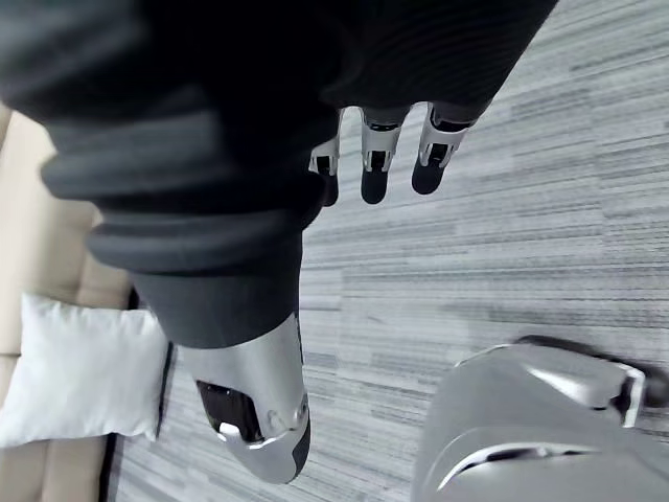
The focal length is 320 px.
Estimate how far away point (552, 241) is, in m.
0.52
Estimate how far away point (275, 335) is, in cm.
6.4
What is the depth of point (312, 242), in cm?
80.0
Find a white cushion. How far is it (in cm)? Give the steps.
Location: (87, 379)
Edge pixels: (76, 437), (92, 308)
Span in the image = √((92 - 76)² + (437 - 308)²) = 130 px
Actual span ≈ 34.5 cm
Distance = focal length · actual span / span in the image = 320 · 34.5 / 130 = 84.9 cm
